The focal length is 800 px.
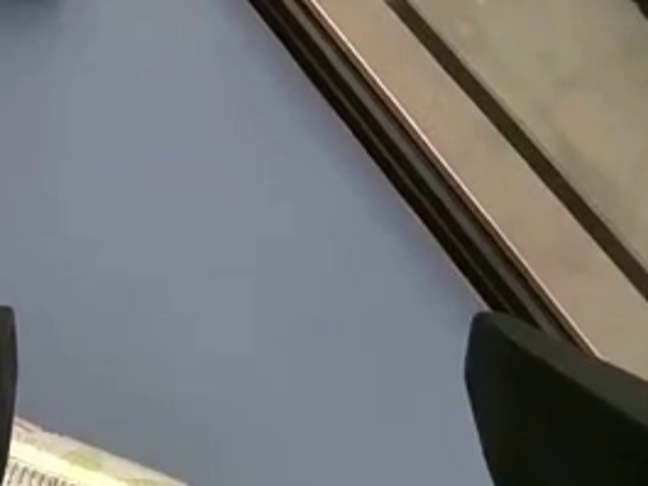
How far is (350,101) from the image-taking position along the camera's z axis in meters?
0.43

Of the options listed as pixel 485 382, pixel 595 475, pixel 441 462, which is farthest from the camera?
pixel 441 462

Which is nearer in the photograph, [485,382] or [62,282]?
[485,382]

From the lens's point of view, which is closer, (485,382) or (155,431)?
(485,382)

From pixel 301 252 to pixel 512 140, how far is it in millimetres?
1735

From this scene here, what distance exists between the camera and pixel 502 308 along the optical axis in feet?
1.39

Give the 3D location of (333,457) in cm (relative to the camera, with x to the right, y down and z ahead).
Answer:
(0.3, 8.9, 33.8)

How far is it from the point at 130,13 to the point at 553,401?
34.9 centimetres

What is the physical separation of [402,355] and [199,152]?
0.13 meters

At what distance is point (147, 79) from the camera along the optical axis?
0.38 m

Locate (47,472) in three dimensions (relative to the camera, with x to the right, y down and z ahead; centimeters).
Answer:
(-8.1, 6.8, 22.5)

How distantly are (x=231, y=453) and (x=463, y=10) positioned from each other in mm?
2038

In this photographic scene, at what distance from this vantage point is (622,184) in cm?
217.0

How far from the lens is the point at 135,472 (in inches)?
9.64

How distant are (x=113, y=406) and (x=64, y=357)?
0.03 metres

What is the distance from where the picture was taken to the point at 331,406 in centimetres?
34.9

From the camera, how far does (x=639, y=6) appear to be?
2.67 m

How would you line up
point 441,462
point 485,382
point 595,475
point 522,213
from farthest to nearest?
point 522,213
point 441,462
point 485,382
point 595,475

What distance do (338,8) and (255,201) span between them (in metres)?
1.65

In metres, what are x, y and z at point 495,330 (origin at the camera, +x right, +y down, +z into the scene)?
(0.021, 0.011, 0.104)

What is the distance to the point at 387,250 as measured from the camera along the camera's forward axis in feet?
1.33

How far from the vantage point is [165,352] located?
0.32 metres
